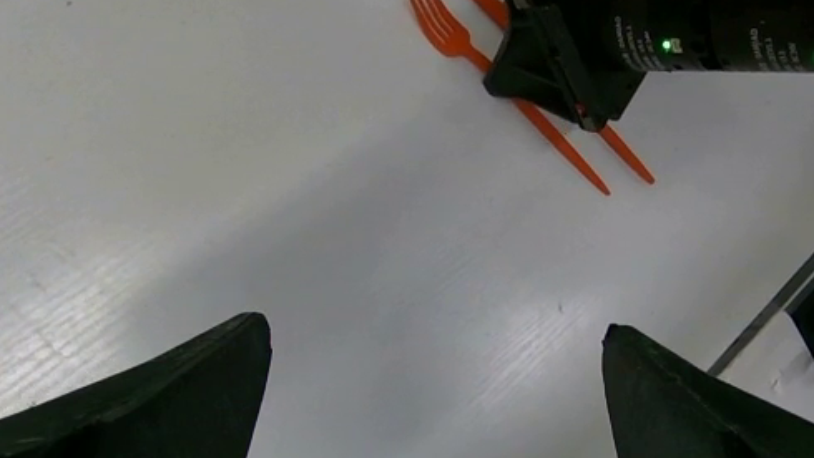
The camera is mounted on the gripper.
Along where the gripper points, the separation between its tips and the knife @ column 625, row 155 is 24.7 centimeters.
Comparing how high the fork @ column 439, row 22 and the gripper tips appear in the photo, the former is higher.
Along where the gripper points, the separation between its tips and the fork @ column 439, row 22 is 27.1 centimeters.
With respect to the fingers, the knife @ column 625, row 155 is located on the right.
